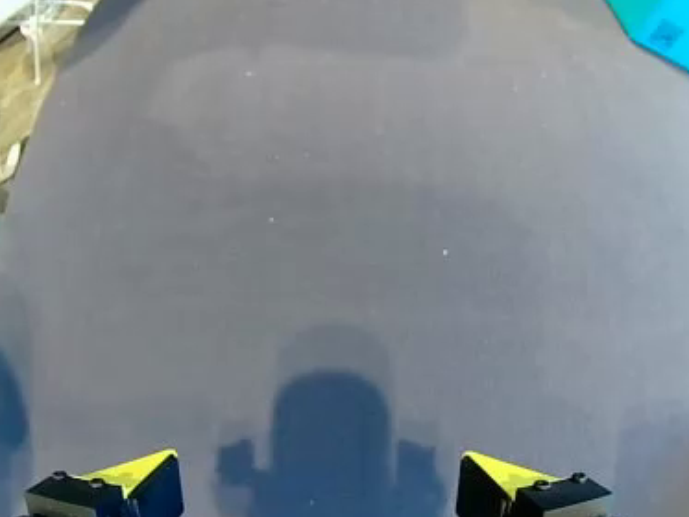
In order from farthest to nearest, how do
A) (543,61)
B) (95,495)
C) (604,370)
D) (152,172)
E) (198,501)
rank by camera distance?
1. (543,61)
2. (152,172)
3. (604,370)
4. (198,501)
5. (95,495)

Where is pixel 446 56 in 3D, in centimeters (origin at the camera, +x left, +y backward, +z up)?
(-8.6, -28.8, 17.2)

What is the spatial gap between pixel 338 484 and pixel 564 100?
0.344 meters

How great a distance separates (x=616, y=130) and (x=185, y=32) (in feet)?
1.303

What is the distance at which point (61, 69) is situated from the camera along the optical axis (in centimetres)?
29.7

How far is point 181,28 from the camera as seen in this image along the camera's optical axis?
30.2 centimetres

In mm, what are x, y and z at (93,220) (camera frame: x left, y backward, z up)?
(183, -243, 34)

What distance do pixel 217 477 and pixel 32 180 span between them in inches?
11.51

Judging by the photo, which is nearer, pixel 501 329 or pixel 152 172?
pixel 501 329

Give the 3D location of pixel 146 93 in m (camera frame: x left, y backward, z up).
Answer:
(0.161, -0.277, 0.146)

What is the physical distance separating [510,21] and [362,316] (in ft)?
1.073

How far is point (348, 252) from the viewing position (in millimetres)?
236

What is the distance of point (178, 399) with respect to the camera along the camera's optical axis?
208 mm

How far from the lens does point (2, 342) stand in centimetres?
21.4

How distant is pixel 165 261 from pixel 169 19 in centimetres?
26.4

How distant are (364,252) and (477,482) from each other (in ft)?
0.545

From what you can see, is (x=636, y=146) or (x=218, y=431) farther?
(x=636, y=146)

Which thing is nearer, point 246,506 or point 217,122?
point 246,506

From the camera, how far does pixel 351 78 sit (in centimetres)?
27.7

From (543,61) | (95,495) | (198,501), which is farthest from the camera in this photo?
(543,61)

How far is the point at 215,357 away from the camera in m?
0.216

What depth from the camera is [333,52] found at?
0.286m

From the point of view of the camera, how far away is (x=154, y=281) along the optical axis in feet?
0.753
